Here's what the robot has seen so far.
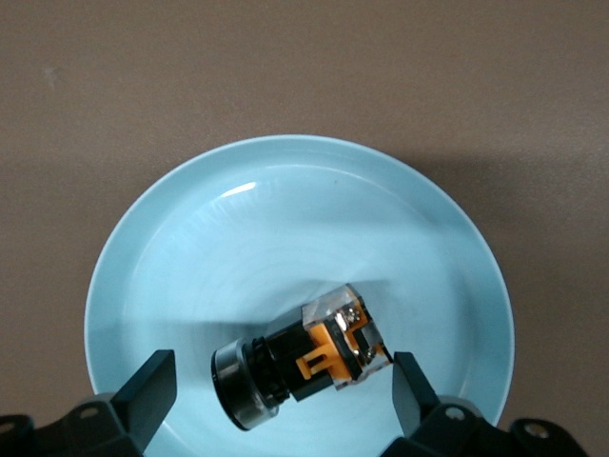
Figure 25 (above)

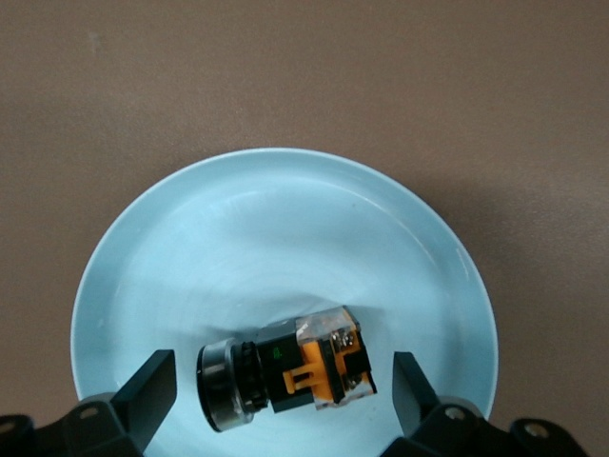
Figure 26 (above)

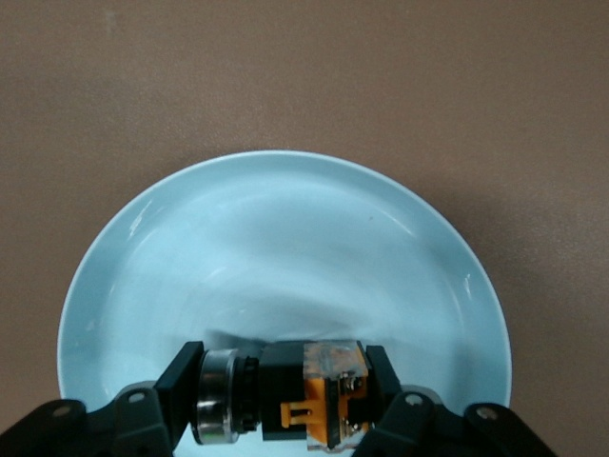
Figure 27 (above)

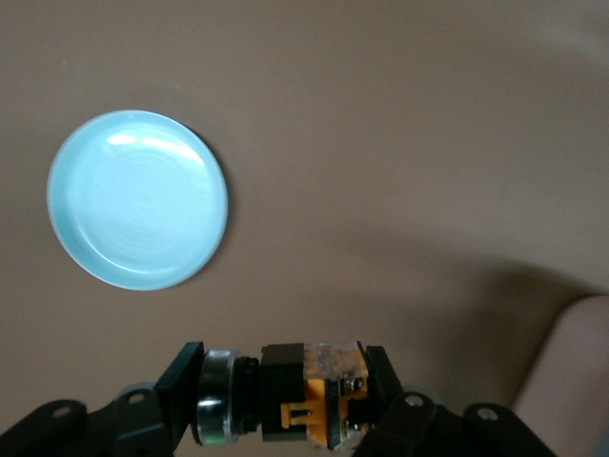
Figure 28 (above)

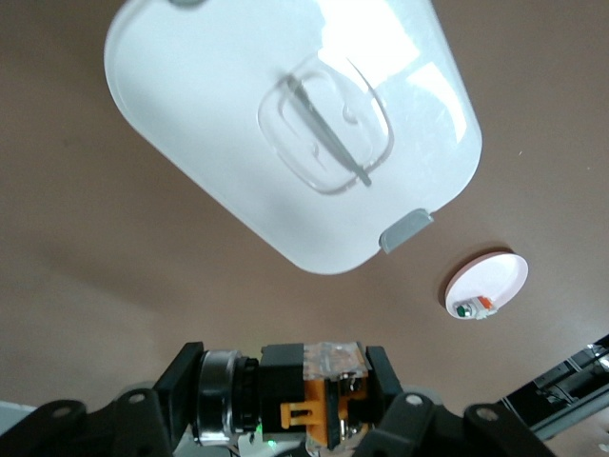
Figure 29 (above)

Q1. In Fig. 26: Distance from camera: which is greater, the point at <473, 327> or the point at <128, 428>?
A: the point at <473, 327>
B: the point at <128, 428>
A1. A

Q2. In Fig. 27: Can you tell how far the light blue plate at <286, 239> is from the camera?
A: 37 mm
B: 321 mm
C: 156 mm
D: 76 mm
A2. C

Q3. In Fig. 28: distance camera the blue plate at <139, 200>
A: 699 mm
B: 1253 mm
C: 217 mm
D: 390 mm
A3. D

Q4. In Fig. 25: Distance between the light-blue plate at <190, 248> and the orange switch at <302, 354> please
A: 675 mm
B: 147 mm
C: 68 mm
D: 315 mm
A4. C

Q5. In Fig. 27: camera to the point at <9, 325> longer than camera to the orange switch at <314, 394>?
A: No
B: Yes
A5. B

